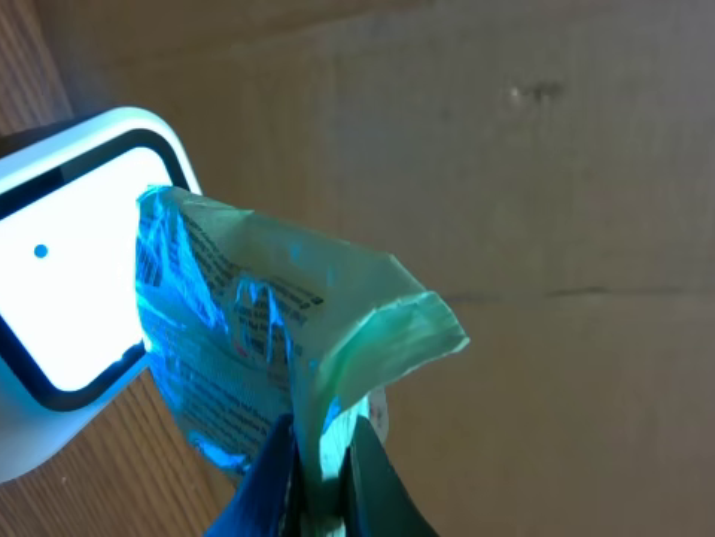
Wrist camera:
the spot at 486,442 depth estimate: 30.3 cm.
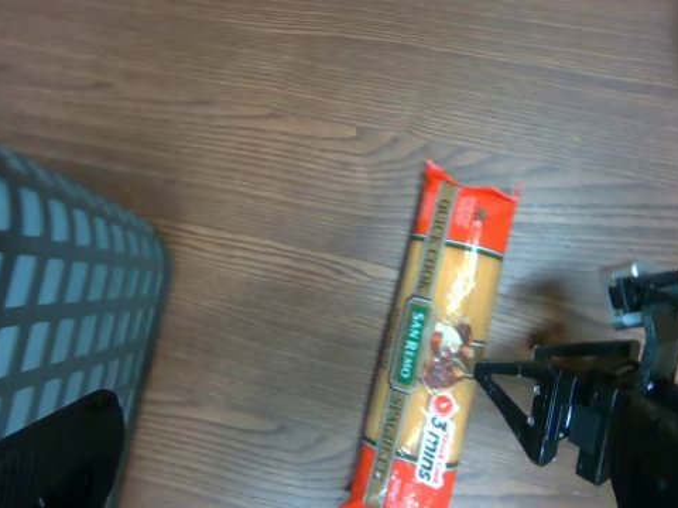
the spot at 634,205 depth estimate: 40.2 cm.
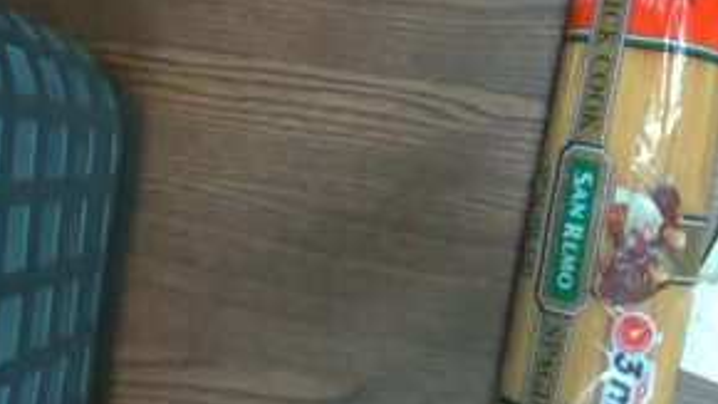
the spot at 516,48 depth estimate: 40.3 cm.
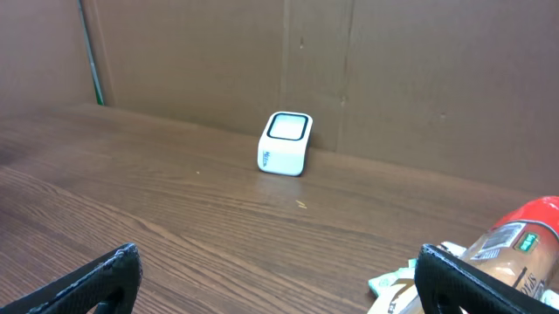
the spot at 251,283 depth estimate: 31.1 cm.
